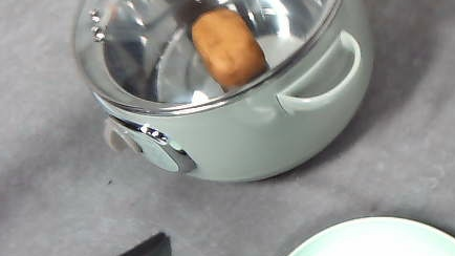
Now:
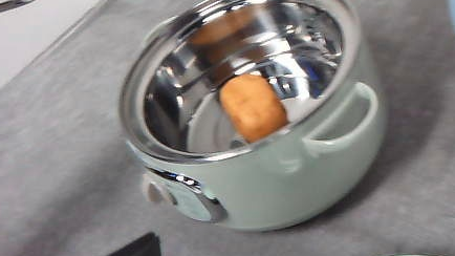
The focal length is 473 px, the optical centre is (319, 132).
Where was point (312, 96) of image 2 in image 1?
[294, 35]
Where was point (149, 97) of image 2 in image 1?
[108, 37]
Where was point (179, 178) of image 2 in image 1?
[143, 130]
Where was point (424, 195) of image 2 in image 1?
[405, 152]
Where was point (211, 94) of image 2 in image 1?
[181, 31]
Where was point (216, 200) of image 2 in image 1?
[183, 152]
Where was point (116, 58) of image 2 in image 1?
out of view
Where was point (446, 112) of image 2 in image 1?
[435, 61]
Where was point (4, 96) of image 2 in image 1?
out of view
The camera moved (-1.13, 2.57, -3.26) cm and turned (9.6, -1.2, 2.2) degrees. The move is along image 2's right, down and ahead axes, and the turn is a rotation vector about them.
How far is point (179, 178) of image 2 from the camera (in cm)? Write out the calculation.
Same point in image 1: (143, 130)
Lens distortion: small
With the camera's turn undone = (143, 130) rotated by (-9.6, 1.2, -2.2) degrees = (153, 216)
Shift in y = 216 - 178 = 38 px
Pixels from centre = 216 - 132 = 84 px
Depth = (focal length * move down - pixels from centre * move ahead) / shift = (473 * 2.57 - 84 * (-3.26)) / 38 = (1215.61 - (-273.84)) / 38 = 1489.45 / 38 = 39.2 cm
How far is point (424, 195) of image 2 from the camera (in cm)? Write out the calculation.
Same point in image 1: (405, 152)
Lens distortion: small
With the camera's turn undone = (405, 152) rotated by (-9.6, 1.2, -2.2) degrees = (419, 229)
Shift in y = 229 - 195 = 34 px
Pixels from centre = 229 - 132 = 97 px
Depth = (focal length * move down - pixels from centre * move ahead) / shift = (473 * 2.57 - 97 * (-3.26)) / 34 = (1215.61 - (-316.22)) / 34 = 1531.83 / 34 = 45.1 cm
